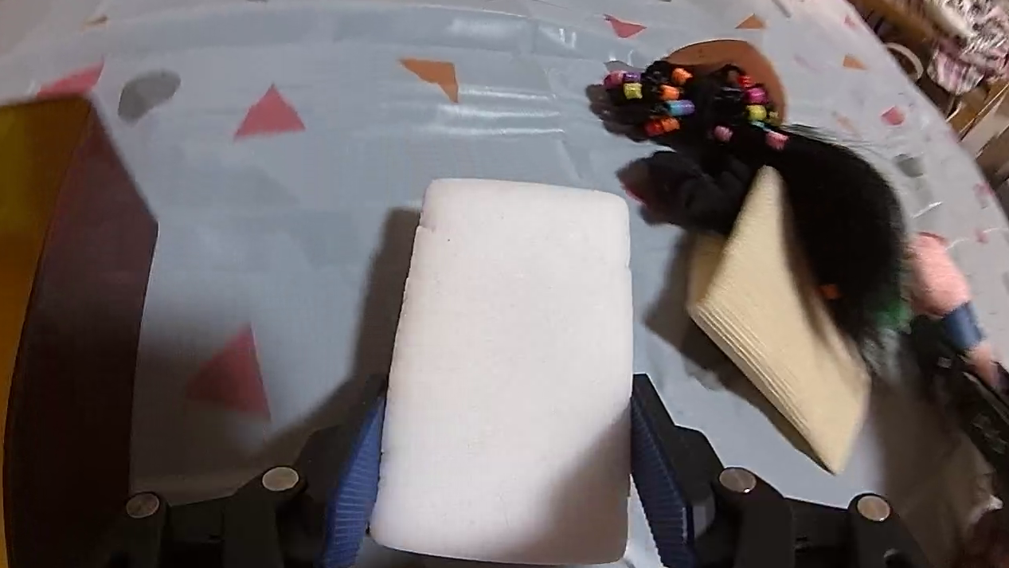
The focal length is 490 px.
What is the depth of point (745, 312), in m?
0.146
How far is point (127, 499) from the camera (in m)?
0.088
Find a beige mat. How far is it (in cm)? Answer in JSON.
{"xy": [772, 334], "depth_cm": 14.8}
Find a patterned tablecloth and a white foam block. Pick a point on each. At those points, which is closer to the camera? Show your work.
Patterned tablecloth: pixel (327, 142), depth ≈ 16.3 cm
White foam block: pixel (509, 358), depth ≈ 10.9 cm
Compare the depths: 10.9 < 16.3
Answer: white foam block
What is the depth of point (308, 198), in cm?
15.0
